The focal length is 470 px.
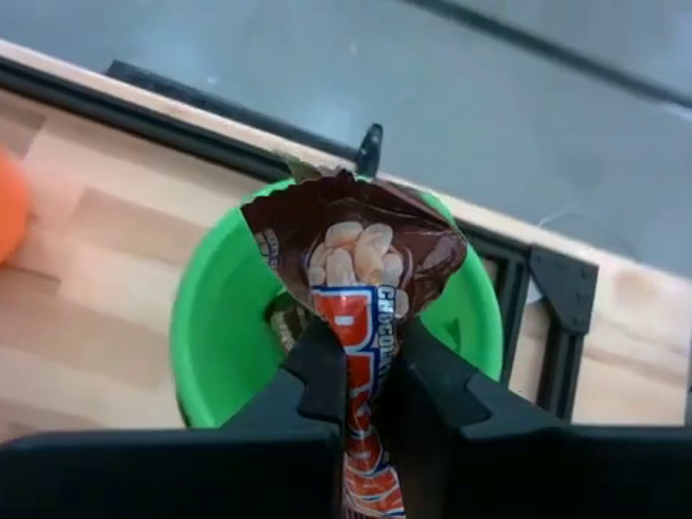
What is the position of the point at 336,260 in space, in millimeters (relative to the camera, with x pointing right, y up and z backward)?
(-2, 0, -96)

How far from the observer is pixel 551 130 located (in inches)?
57.48

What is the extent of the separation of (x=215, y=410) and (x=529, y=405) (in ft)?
0.619

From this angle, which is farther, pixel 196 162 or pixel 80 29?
pixel 80 29

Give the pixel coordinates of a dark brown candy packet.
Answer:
(356, 267)

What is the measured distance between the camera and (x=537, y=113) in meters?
1.466

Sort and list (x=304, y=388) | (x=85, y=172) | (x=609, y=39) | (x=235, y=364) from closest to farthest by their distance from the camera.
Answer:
(x=304, y=388) < (x=235, y=364) < (x=85, y=172) < (x=609, y=39)

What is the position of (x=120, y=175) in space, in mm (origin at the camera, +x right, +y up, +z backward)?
(-180, 67, -368)

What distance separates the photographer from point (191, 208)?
14.62 inches

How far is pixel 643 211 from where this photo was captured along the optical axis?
1.449 m

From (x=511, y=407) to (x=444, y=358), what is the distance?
0.017 metres

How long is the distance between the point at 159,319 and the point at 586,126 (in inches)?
59.83

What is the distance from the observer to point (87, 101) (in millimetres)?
363

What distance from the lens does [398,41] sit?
144.2cm

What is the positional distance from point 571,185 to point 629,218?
203 mm

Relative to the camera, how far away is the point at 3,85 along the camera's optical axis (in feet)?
1.197

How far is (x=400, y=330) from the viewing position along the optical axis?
0.302 feet

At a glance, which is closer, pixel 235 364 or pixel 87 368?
pixel 235 364
